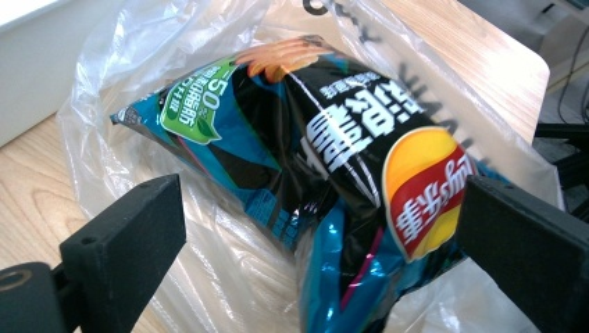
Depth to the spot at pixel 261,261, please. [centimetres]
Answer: 19.7 cm
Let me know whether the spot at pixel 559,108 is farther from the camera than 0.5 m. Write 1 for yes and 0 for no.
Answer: 1
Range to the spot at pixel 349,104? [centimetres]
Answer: 13.0 cm
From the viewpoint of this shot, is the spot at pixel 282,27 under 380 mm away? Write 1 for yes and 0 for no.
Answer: 1
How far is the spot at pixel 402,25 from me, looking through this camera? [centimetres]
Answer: 21.7 cm
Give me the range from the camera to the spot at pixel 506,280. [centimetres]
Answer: 7.6 cm
